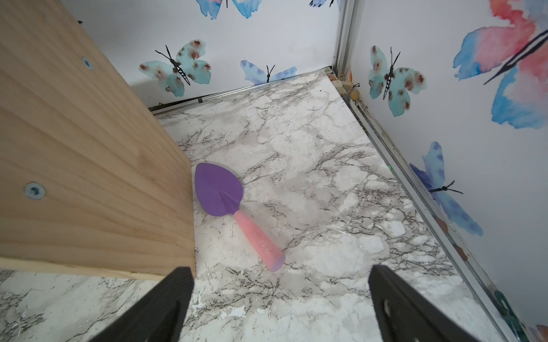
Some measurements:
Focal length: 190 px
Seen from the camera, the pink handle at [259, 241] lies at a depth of 25.9 cm.
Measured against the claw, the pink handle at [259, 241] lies left.
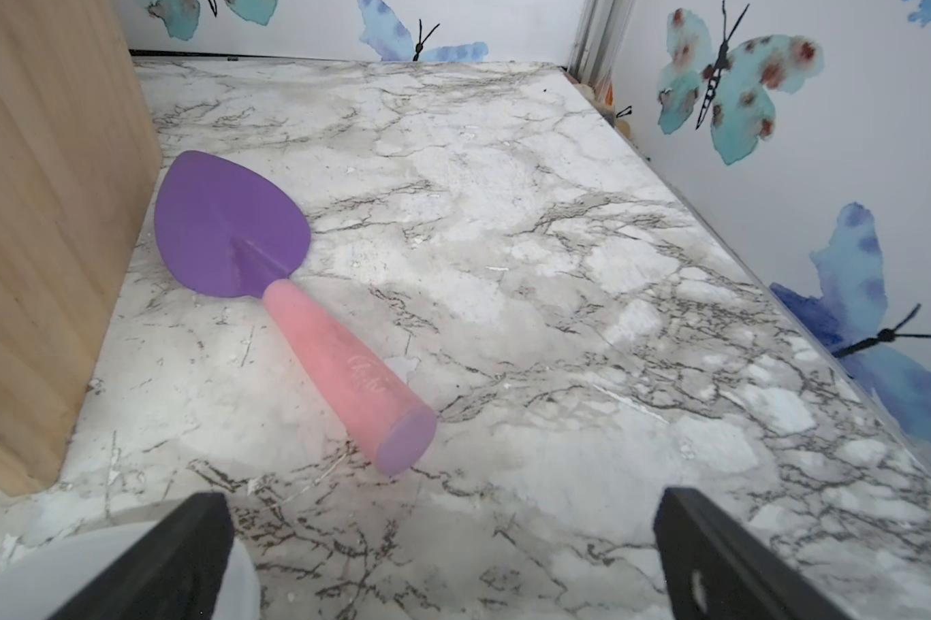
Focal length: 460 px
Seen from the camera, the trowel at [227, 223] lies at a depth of 24.8 cm.
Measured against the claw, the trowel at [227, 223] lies left.
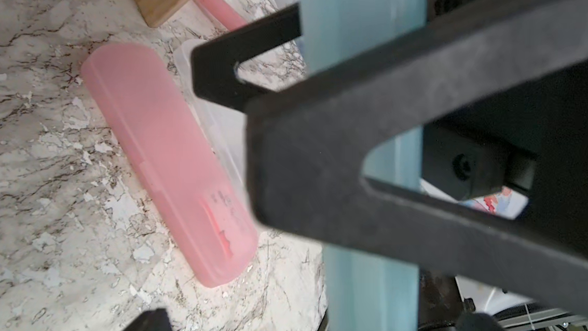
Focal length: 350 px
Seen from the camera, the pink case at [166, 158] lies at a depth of 29.8 cm.
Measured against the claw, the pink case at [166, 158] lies left.
